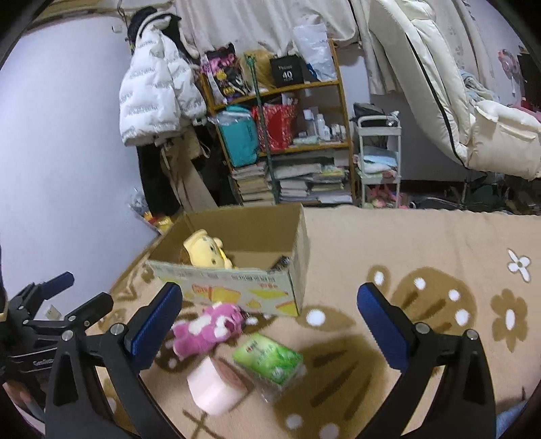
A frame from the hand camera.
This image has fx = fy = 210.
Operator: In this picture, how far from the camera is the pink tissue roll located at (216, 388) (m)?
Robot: Approx. 0.171 metres
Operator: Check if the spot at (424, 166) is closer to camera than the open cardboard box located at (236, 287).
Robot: No
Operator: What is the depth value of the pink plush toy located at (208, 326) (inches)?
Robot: Approx. 10.2 inches
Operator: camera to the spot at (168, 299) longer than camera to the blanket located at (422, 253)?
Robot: No
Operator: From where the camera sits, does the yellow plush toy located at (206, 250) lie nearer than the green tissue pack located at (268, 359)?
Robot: No
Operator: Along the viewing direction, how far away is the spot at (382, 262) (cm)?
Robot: Approx. 33.1 centimetres
